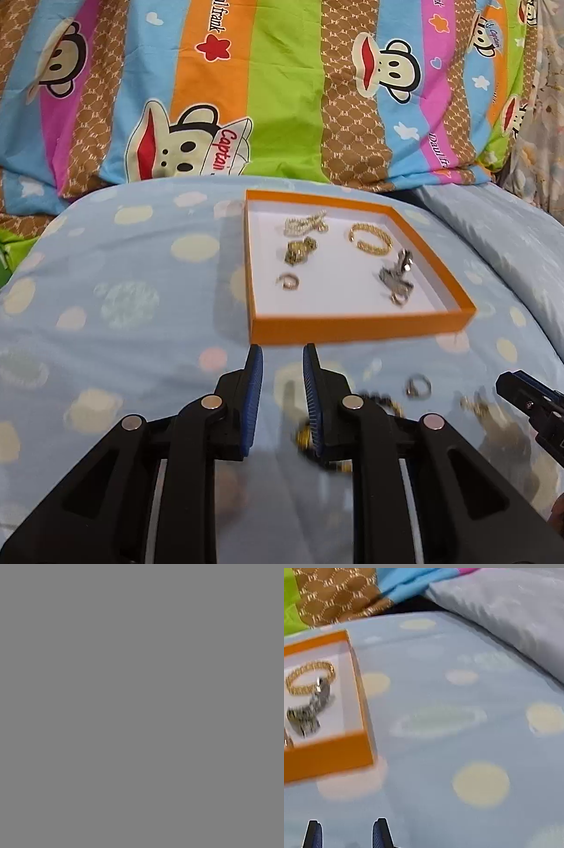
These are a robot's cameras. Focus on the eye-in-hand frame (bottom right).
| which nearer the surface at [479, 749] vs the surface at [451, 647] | the surface at [479, 749] |
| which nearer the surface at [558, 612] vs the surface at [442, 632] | the surface at [558, 612] |
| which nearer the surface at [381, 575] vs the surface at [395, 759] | the surface at [395, 759] |
